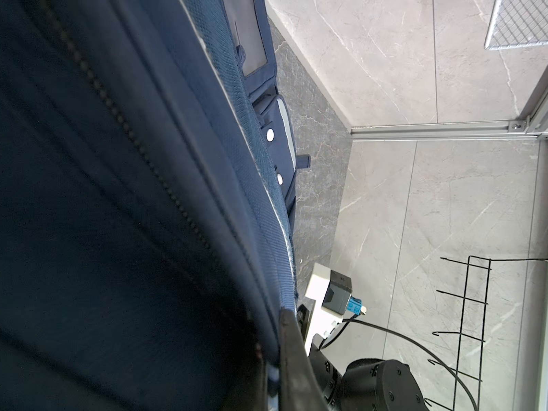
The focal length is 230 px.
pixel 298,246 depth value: 22 inches
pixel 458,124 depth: 24 inches
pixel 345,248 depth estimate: 30 inches
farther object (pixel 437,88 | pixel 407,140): pixel 407,140
